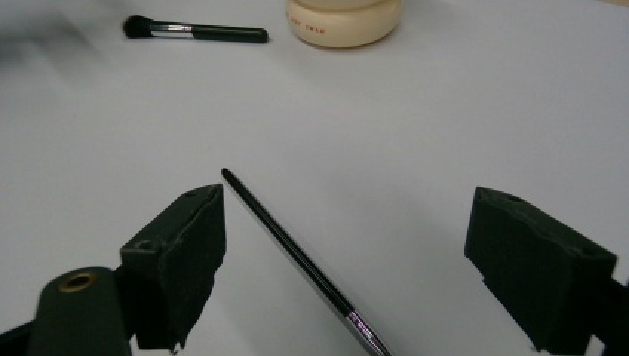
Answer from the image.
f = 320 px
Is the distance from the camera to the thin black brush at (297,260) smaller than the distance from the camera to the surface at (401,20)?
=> Yes.
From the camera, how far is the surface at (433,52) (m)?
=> The depth is 0.261 m.
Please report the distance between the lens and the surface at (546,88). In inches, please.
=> Roughly 8.8 in from the viewpoint.
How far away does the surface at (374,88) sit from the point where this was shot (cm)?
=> I'd say 24.0 cm.
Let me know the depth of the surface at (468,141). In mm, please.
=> Around 199 mm.
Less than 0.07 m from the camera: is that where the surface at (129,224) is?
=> No.
